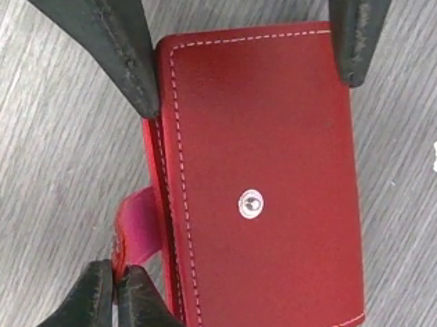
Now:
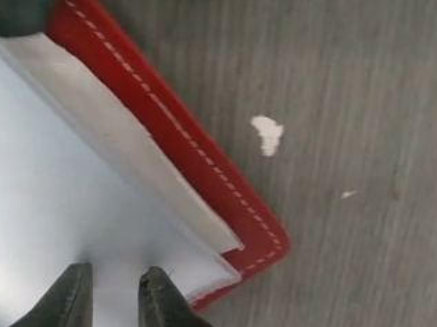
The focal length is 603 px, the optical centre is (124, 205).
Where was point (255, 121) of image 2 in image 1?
[436, 144]
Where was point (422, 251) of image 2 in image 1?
out of view
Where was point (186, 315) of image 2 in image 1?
on the gripper
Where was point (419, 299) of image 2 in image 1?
out of view
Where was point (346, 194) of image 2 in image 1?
out of view
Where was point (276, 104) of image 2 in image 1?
out of view
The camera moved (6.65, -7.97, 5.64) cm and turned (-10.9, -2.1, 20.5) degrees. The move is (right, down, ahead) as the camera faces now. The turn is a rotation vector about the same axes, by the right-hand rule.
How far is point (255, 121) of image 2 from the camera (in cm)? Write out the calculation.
Match in image 1: (436, 144)
Lens distortion: small
With the camera's turn undone = (436, 144) rotated by (10.9, 2.1, -20.5) degrees = (417, -96)
Parallax in y = -96 - 121 = -217 px
Pixels from centre = -96 - 205 = -301 px
Depth = (focal length · move down - pixels from centre · move ahead) / parallax = (603 · (-7.97) - (-301) · 5.64) / (-217) = (-4805.91 - (-1697.64)) / (-217) = -3108.27 / (-217) = 14.3 cm
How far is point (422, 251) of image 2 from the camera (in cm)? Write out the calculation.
Match in image 1: out of view, so can't triangulate
Estimated depth ≈ 15.8 cm
